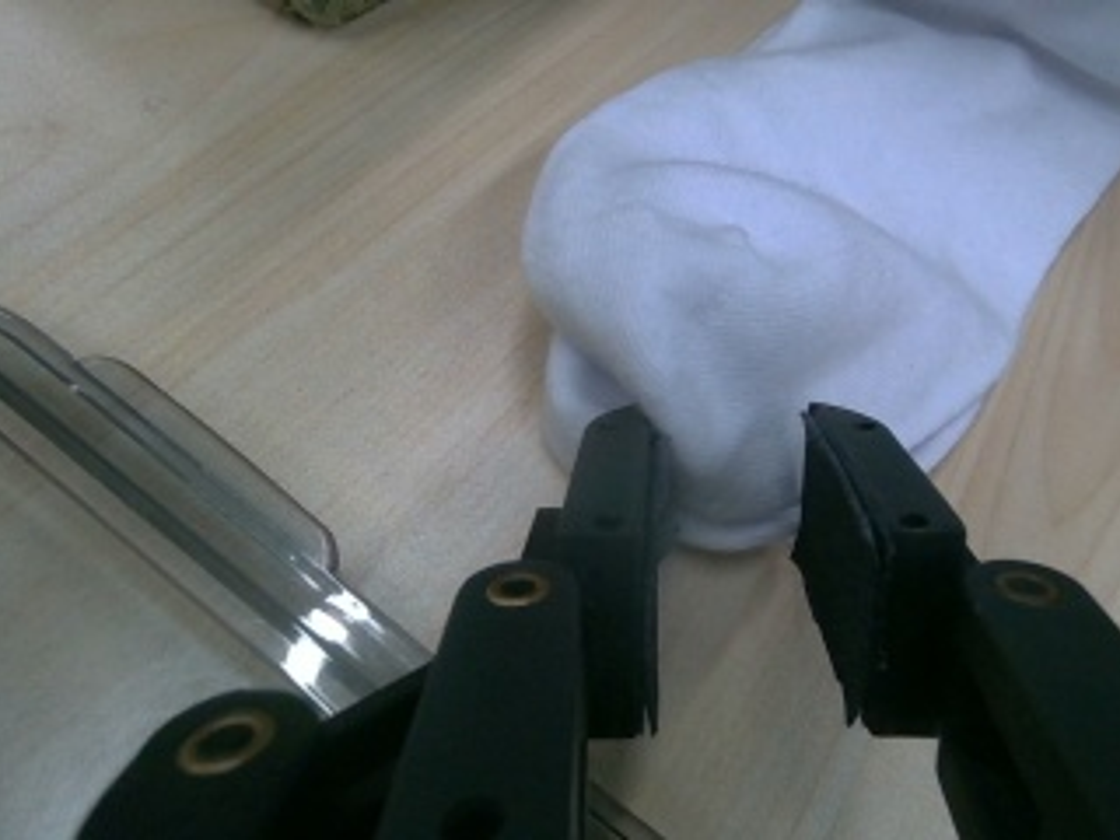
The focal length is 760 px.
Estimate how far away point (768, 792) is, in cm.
10.0
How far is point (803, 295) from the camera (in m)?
0.096
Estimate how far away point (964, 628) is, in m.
0.068
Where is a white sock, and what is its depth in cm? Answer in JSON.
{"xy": [792, 225], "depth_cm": 10.1}
